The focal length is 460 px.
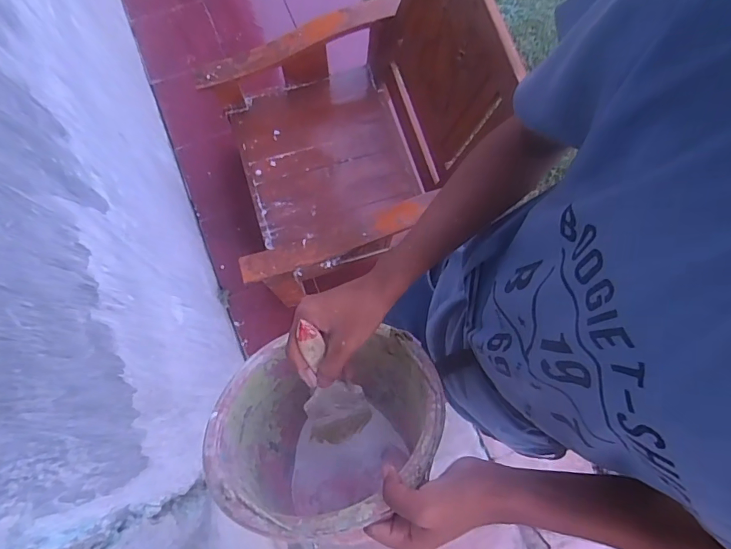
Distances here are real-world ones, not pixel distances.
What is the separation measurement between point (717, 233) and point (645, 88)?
0.08 m

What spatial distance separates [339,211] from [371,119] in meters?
0.32

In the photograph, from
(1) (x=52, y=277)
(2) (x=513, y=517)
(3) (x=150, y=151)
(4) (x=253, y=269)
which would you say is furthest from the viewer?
(3) (x=150, y=151)

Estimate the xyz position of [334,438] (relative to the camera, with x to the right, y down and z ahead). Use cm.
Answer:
(-3.7, 19.8, 55.9)

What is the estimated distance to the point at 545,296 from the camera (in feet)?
1.18

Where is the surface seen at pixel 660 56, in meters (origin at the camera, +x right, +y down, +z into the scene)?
(0.144, -0.106, 0.219)

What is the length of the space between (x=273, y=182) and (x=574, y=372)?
113.6 centimetres

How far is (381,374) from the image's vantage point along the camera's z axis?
59.5cm

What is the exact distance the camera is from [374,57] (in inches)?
53.10

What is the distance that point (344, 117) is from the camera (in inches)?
55.98

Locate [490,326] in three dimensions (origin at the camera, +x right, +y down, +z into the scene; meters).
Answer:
(0.129, 0.054, 0.474)

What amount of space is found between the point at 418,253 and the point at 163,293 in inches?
30.89

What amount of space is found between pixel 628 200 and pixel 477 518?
0.930 feet

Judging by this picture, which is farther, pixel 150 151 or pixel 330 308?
pixel 150 151

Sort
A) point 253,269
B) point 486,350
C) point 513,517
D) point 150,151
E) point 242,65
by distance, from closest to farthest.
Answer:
point 513,517
point 486,350
point 253,269
point 242,65
point 150,151

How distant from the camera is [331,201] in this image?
52.78 inches

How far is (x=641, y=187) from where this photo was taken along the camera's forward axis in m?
0.24

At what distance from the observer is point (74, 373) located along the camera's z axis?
630 millimetres

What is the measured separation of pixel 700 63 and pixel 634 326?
0.14 meters

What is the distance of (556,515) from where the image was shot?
39.5 centimetres

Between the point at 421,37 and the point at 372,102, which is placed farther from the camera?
the point at 372,102

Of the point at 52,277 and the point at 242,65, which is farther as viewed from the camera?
the point at 242,65

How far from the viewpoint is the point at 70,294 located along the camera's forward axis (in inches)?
27.29
